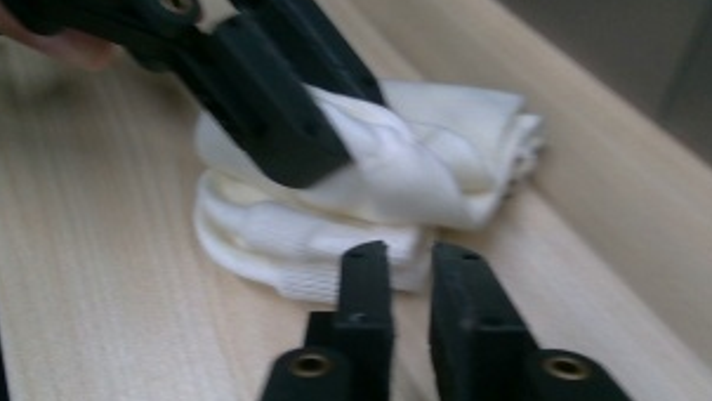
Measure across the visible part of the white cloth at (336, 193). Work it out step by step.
True span ≈ 9.4 cm
Opposite edges: (196, 208), (522, 175)
Apparent span = √((522 - 196)² + (208 - 175)²) = 328 px
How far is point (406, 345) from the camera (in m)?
0.116
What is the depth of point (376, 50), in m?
0.191
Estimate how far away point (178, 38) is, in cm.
10.4
